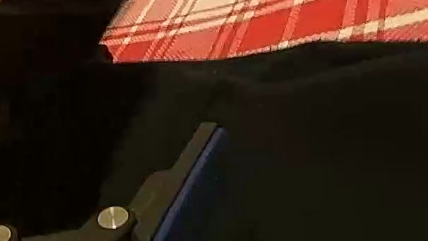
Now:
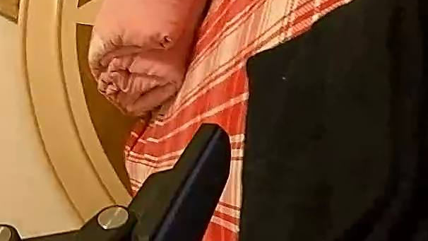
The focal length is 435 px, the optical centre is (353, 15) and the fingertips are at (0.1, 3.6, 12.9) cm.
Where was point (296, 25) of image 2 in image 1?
[108, 41]
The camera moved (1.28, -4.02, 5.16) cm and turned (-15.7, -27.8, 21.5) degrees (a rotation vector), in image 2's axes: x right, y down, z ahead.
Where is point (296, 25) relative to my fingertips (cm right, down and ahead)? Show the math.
Match in image 1: (108, 41)
Lens distortion: too large to triangulate
Estimated depth ≈ 33.8 cm
Right of the camera = (x - centre x) · depth / focal length = (296 - 353) · 33.8 / 435 = -4.4 cm
Down from the camera = (y - centre y) · depth / focal length = (25 - 15) · 33.8 / 435 = 0.8 cm
Offset = (right, down, depth) - fingertips = (-4.4, 0.8, 33.8) - (0.1, 3.6, 12.9) = (-4.5, -2.8, 20.9) cm
Is that point where the fingertips would close? no
